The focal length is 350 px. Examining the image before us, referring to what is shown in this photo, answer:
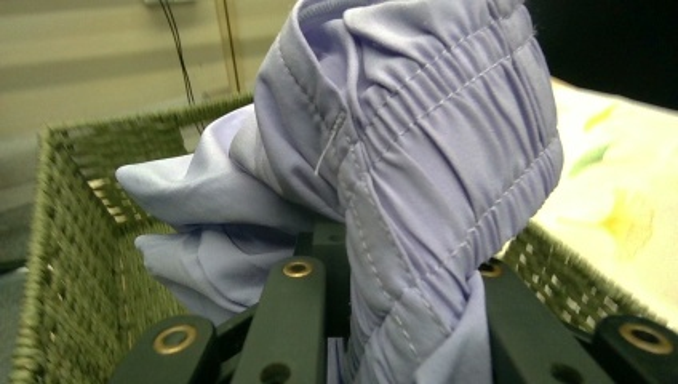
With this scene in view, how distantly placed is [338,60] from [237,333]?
0.06m

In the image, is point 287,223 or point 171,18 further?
point 171,18

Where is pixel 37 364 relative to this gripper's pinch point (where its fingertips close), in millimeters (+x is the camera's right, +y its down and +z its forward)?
(-133, 63, 28)

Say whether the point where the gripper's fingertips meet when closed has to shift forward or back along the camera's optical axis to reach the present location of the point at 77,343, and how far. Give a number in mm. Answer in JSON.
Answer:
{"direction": "forward", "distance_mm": 64}

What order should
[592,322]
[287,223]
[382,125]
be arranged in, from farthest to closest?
1. [592,322]
2. [287,223]
3. [382,125]

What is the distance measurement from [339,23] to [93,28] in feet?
4.04

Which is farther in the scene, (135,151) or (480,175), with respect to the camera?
(135,151)

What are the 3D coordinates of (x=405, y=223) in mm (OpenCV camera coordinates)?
(12, 6, 64)

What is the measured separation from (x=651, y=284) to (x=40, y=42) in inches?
52.50

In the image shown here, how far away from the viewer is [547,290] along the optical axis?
20.8cm

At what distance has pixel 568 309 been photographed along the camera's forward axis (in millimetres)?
199

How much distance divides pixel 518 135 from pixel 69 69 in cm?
128.7

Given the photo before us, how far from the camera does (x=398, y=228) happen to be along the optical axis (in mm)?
65

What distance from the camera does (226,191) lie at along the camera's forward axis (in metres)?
0.11

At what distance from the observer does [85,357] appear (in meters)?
0.18

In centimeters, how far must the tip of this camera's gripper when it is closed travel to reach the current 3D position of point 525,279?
16.1

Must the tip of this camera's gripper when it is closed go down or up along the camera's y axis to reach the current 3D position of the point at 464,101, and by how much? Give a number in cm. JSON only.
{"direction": "up", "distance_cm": 2.5}

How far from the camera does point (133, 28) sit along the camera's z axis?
104.1 cm

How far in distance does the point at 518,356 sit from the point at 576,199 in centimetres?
36.0

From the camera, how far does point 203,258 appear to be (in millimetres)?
113

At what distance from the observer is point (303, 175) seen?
8.6 cm

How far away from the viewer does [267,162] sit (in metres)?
0.09

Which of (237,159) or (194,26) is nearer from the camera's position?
(237,159)

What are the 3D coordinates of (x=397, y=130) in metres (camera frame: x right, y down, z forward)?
(0.011, -0.012, 0.066)

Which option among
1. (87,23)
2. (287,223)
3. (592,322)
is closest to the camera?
(287,223)

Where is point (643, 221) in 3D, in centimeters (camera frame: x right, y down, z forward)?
(27.4, 2.6, 31.0)

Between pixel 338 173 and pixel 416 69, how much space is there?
0.03 m
